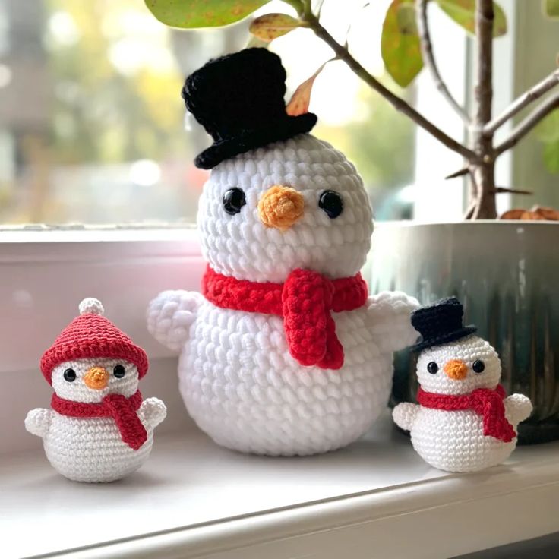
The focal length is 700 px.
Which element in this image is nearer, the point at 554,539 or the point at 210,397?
the point at 210,397

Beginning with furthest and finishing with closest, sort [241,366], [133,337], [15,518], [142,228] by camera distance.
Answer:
[142,228] → [133,337] → [241,366] → [15,518]

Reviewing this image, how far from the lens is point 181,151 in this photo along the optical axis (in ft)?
2.99

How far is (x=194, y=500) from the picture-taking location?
1.57ft

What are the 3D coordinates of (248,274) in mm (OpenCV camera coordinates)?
(-24, -4, 539)

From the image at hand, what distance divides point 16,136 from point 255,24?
1.18ft

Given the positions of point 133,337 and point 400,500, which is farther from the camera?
point 133,337

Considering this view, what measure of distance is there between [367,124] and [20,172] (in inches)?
18.4

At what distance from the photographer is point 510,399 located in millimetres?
510

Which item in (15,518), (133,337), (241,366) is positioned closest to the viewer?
(15,518)

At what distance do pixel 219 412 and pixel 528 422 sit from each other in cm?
26

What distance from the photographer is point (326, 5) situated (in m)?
0.77

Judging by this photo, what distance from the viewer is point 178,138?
0.91 metres

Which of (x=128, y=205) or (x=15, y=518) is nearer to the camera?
(x=15, y=518)

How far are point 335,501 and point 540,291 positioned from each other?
0.24 meters

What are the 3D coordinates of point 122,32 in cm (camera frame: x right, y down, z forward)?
(-19, -30, 84)

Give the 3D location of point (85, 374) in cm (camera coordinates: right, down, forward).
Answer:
(-13, 6, 48)

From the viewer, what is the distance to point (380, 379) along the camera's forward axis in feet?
1.83

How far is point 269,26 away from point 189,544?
1.37 ft

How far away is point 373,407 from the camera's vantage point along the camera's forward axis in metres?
0.55

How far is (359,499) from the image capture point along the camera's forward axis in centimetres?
48

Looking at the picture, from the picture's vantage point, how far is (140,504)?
0.47 metres

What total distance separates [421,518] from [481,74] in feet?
1.36
